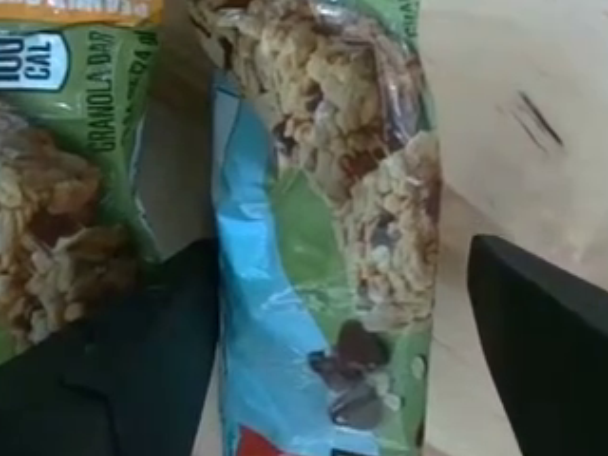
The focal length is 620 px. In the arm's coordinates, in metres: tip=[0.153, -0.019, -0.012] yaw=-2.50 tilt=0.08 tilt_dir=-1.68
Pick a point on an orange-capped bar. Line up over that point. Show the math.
Orange-capped bar: at (6, 137)
Spot straight below the gripper: (358, 269)
Gap right in the image ≈ -0.049 m
Gap up in the image ≈ 0.030 m
Image right, in the arm's axes = (cos(yaw), sin(yaw)) = (cos(-2.50), sin(-2.50)) = (-0.801, -0.598)
Image up, in the arm's axes = (-sin(yaw), cos(yaw)) = (0.598, -0.801)
Move = gap right × image right + gap up × image up = -0.049 × (-0.801, -0.598) + 0.030 × (0.598, -0.801) = (0.057, 0.005) m
New position = tip + move = (0.153, -0.019) + (0.057, 0.005) = (0.210, -0.014) m
Distance to move = √(0.057² + 0.005²) = 0.057 m
Lined up before the move (within 0.02 m)? 0.057 ≥ 0.02, so no
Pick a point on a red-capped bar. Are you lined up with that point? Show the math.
Red-capped bar: at (322, 168)
Spot straight below the gripper: (358, 269)
Gap right in the image ≈ -0.010 m
Gap up in the image ≈ 0.027 m
Image right, in the arm's axes = (cos(yaw), sin(yaw)) = (cos(-2.50), sin(-2.50)) = (-0.801, -0.598)
Image up, in the arm's axes = (-sin(yaw), cos(yaw)) = (0.598, -0.801)
Move = gap right × image right + gap up × image up = -0.010 × (-0.801, -0.598) + 0.027 × (0.598, -0.801) = (0.024, -0.016) m
New position = tip + move = (0.153, -0.019) + (0.024, -0.016) = (0.177, -0.035) m
Distance to move = √(0.024² + (-0.016)²) = 0.029 m
Lined up (within 0.02 m)? 0.029 ≥ 0.02, so no
